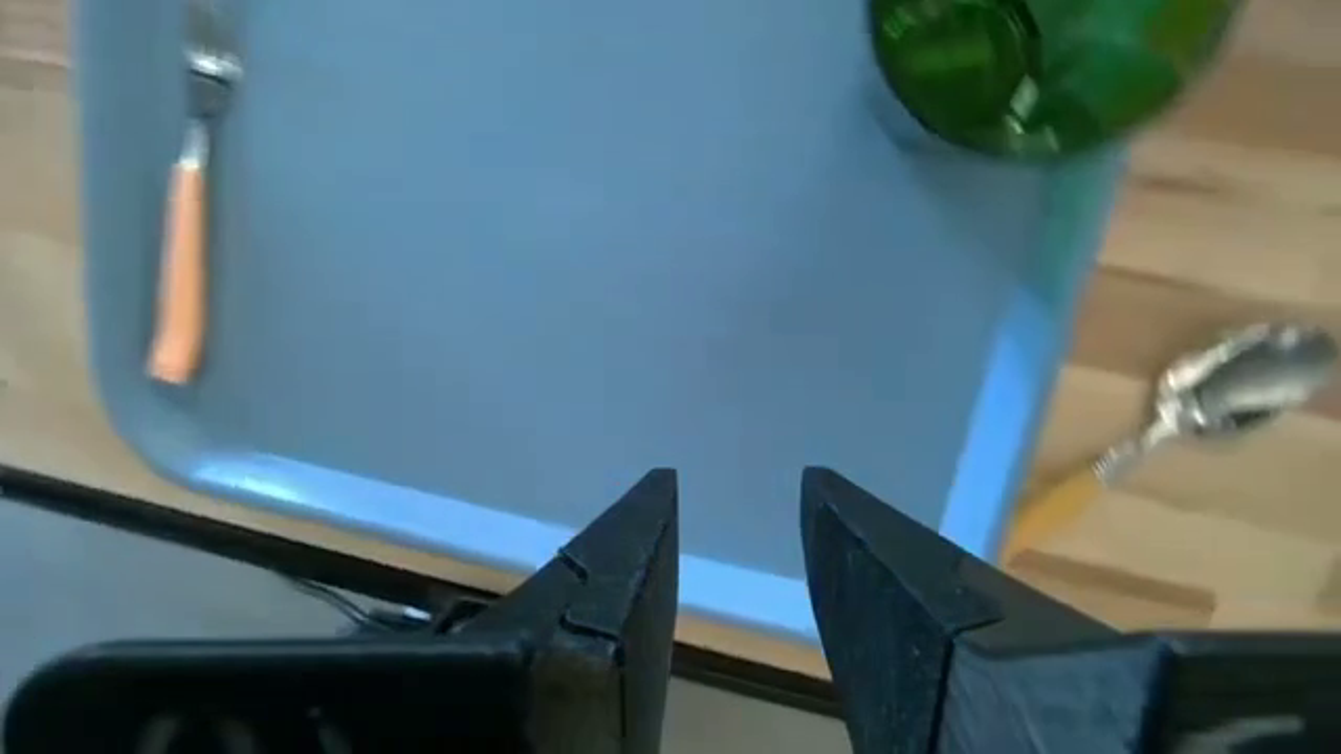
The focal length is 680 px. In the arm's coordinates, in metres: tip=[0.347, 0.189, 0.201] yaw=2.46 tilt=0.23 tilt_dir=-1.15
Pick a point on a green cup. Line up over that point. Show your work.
Green cup: pixel (1040, 61)
Going straight down, the gripper lands at: (800, 304)
Gap right in the picture: about 0.065 m
Gap up in the picture: about 0.082 m
Picture right, in the arm's axes = (cos(yaw), sin(yaw)) = (cos(2.46), sin(2.46)) = (-0.777, 0.630)
Picture up, in the arm's axes = (-sin(yaw), cos(yaw)) = (-0.630, -0.777)
Move = gap right * picture right + gap up * picture up = 0.065 * (-0.777, 0.630) + 0.082 * (-0.630, -0.777) = (-0.102, -0.023) m
New position = tip + move = (0.347, 0.189) + (-0.102, -0.023) = (0.245, 0.166) m
Length of the move = sqrt((-0.102)^2 + (-0.023)^2) = 0.105 m
Lined up before moving (within 0.02 m)? 0.105 >= 0.02, so no
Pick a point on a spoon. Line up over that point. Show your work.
Spoon: pixel (1184, 411)
Going straight down, the gripper lands at: (800, 304)
Gap right in the picture: about 0.168 m
Gap up in the picture: about -0.044 m
Picture right, in the arm's axes = (cos(yaw), sin(yaw)) = (cos(2.46), sin(2.46)) = (-0.777, 0.630)
Picture up, in the arm's axes = (-sin(yaw), cos(yaw)) = (-0.630, -0.777)
Move = gap right * picture right + gap up * picture up = 0.168 * (-0.777, 0.630) + (-0.044) * (-0.630, -0.777) = (-0.103, 0.140) m
New position = tip + move = (0.347, 0.189) + (-0.103, 0.140) = (0.244, 0.329) m
Length of the move = sqrt((-0.103)^2 + 0.140^2) = 0.174 m
Lined up before moving (within 0.02 m)? 0.174 >= 0.02, so no
